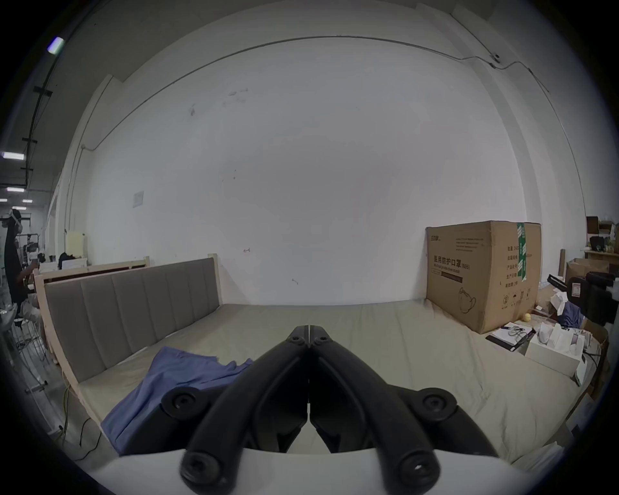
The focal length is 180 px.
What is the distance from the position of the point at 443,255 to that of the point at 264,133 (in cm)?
148.2

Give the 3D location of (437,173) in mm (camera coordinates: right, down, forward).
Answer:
(939, -552, 1066)

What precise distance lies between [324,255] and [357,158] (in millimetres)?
705

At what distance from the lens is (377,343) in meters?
0.65

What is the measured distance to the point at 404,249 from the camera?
112.7 centimetres

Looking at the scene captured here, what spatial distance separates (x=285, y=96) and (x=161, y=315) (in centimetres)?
172.5

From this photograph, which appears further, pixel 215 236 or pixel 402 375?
pixel 215 236

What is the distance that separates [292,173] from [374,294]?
986mm

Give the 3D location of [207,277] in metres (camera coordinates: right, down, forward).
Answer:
(-0.691, 0.197, 1.108)

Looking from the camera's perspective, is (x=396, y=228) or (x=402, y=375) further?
(x=396, y=228)

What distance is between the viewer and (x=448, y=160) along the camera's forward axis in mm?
1043

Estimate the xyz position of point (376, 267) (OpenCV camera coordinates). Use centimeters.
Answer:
(43.4, 13.0, 115.0)

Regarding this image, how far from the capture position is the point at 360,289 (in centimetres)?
116.2

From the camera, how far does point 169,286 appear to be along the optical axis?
0.75 metres

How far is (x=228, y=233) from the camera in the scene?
1.24 meters

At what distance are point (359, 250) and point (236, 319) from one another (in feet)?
2.85

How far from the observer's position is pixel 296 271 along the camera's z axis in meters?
1.20

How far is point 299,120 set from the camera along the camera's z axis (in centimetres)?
115.0

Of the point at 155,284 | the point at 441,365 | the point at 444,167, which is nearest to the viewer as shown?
the point at 441,365

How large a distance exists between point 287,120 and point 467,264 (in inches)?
58.21

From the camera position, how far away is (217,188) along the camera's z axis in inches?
48.42

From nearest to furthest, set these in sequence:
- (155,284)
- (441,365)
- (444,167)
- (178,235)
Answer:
1. (441,365)
2. (155,284)
3. (444,167)
4. (178,235)

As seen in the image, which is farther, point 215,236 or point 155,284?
point 215,236
